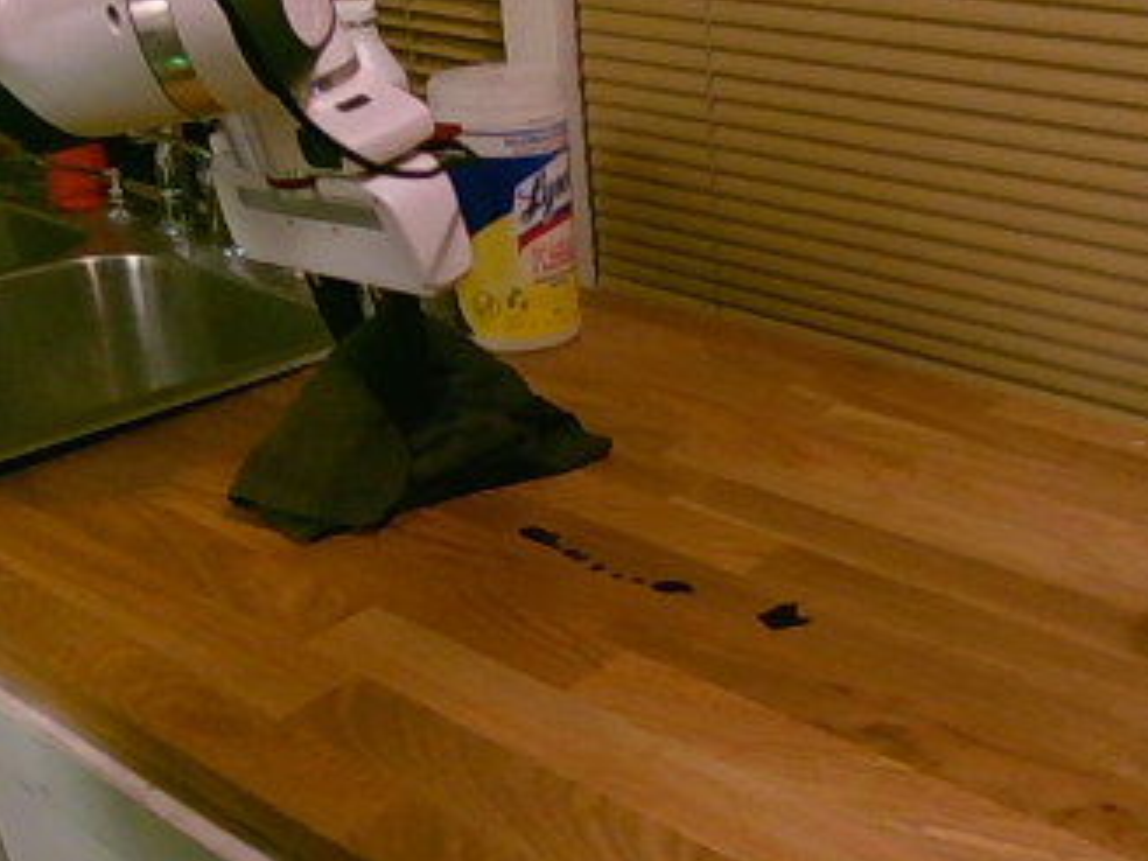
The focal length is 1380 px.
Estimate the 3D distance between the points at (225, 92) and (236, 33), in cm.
3.4
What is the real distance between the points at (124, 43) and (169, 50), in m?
0.021
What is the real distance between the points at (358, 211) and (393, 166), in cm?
4.2
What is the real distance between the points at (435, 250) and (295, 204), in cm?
11.5
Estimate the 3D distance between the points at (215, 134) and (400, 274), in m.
0.181
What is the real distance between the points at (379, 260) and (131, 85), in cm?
17.2
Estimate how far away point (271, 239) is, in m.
0.878
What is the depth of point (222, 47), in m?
0.662
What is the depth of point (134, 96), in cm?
67.8
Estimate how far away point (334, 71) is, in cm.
77.7
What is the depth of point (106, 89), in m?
0.673
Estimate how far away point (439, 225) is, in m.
0.795
